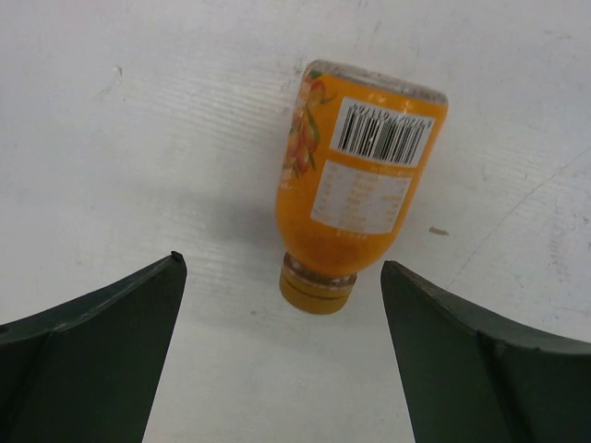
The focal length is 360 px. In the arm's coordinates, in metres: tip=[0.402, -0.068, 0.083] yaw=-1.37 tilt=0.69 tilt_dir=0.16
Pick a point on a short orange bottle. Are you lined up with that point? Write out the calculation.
Short orange bottle: at (355, 194)
Where the gripper would land if it went straight down: (282, 250)
Error right in the image ≈ 0.030 m
Error up in the image ≈ 0.030 m
Image right, in the arm's axes = (cos(yaw), sin(yaw)) = (cos(-1.37), sin(-1.37)) = (0.199, -0.980)
Image up, in the arm's axes = (-sin(yaw), cos(yaw)) = (0.980, 0.199)
Move = error right · image right + error up · image up = 0.030 · (0.199, -0.980) + 0.030 · (0.980, 0.199) = (0.035, -0.023) m
Target = tip + move = (0.402, -0.068) + (0.035, -0.023) = (0.437, -0.091) m
Distance to move = √(0.035² + (-0.023)²) = 0.042 m
Lined up (within 0.02 m)? 0.042 ≥ 0.02, so no
